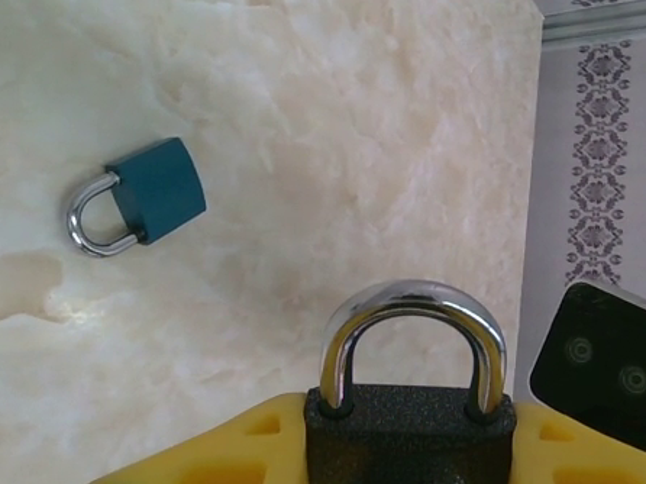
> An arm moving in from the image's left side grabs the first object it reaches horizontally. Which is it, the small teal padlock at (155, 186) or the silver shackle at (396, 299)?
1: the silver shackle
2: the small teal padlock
2
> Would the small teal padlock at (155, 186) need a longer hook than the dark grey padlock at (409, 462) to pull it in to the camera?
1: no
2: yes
2
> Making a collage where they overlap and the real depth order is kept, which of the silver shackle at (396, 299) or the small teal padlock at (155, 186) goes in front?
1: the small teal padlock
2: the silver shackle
2
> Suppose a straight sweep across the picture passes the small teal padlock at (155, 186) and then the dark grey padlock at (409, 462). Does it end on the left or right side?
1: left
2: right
2
